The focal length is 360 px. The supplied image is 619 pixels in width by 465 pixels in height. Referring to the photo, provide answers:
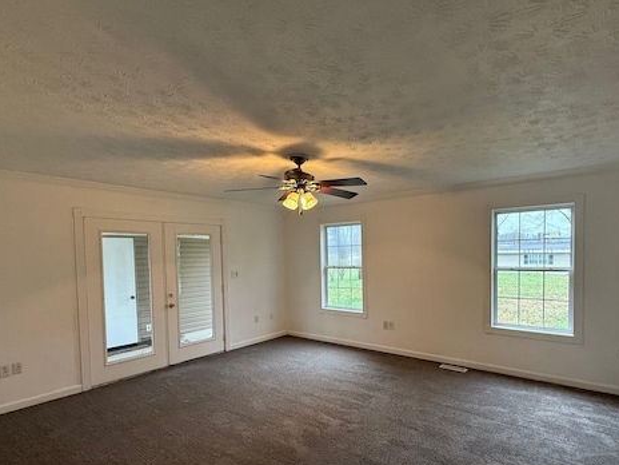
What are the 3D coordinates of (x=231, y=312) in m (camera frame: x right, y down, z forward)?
(-1.21, 1.29, 5.73)

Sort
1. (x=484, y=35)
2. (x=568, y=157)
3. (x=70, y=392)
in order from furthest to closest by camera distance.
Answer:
1. (x=70, y=392)
2. (x=568, y=157)
3. (x=484, y=35)

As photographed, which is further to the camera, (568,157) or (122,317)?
(122,317)

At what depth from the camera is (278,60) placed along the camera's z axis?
1.70m

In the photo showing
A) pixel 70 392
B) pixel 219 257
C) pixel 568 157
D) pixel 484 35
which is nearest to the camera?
pixel 484 35

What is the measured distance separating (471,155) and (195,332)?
431 cm

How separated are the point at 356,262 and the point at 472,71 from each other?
423cm

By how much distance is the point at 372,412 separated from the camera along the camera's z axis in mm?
3272

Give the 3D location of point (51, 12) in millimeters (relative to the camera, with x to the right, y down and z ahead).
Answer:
(-897, -758, 1426)

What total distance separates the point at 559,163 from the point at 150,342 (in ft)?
17.2

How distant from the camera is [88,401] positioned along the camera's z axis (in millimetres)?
3882

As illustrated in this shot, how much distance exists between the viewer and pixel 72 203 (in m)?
4.30

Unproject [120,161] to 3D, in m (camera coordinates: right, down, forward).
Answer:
(-1.67, -0.61, 3.46)

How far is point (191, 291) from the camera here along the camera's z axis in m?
5.26

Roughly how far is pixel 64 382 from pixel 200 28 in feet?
13.9

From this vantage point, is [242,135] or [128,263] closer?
[242,135]

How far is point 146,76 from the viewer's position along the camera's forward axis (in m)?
1.87

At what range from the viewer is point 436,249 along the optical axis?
4772mm

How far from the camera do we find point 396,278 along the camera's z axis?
5.17 meters

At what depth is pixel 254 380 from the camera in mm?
4296

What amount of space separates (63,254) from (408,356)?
448 centimetres

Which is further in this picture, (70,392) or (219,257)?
(219,257)

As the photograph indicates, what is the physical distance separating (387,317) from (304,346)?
4.73 ft
